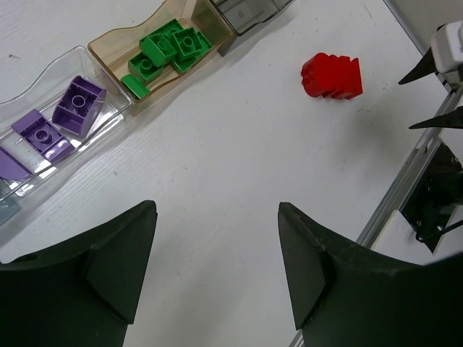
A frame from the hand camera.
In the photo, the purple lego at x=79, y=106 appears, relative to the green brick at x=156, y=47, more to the left.
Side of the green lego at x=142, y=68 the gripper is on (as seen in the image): right
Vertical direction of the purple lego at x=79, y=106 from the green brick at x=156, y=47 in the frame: down
